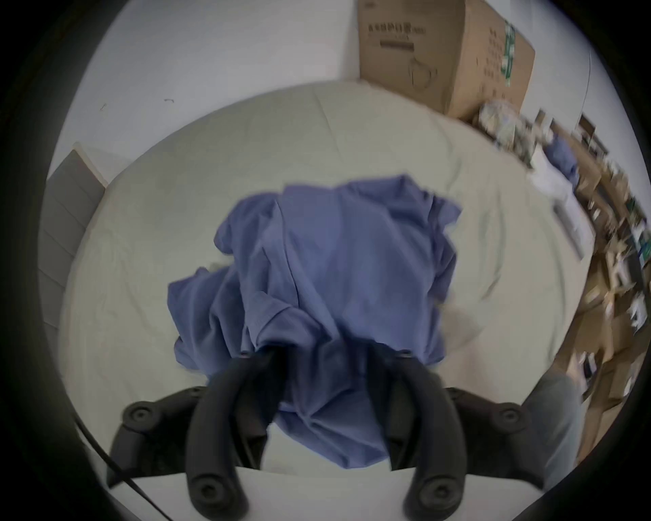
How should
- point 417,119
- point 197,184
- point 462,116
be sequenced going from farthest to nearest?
point 462,116
point 417,119
point 197,184

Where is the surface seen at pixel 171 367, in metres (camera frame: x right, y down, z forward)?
(-0.178, 0.122, 0.152)

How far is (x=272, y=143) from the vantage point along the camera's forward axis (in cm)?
33.0

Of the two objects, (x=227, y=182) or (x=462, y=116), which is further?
(x=462, y=116)

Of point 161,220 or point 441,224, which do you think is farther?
point 161,220

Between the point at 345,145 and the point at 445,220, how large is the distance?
21.7 centimetres

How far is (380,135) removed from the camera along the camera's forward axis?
322 mm

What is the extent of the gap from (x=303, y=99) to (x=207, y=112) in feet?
1.707

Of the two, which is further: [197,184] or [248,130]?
[248,130]

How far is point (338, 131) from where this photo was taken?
13.21 inches

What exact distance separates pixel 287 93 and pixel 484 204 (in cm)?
76.7

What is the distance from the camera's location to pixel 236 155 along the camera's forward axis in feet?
1.068

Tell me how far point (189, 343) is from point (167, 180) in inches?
16.18

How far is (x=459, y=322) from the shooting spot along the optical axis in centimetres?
16.4

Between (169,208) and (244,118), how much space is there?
37.3 cm

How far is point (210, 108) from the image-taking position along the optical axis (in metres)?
0.597

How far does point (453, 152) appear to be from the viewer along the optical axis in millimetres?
296

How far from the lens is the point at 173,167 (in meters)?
0.359

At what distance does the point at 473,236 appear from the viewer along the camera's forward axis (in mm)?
207

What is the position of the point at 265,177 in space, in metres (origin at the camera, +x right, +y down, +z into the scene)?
(-0.096, -0.132, 0.276)

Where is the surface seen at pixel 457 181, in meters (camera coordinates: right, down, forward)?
(0.220, -0.134, 0.255)

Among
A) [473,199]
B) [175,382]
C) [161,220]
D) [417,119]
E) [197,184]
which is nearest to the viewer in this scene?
[175,382]

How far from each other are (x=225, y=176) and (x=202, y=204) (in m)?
0.070
